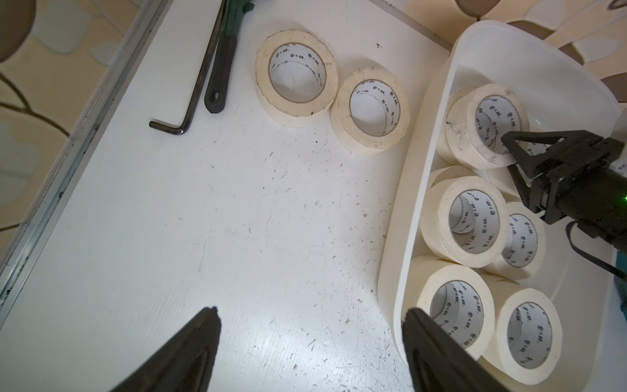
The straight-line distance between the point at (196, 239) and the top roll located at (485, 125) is 47 cm.
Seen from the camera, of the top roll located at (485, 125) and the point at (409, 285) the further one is the top roll located at (485, 125).
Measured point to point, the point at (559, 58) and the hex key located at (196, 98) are 54 cm apart.
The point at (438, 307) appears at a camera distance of 35 cm.
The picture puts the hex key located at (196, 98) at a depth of 30 cm.
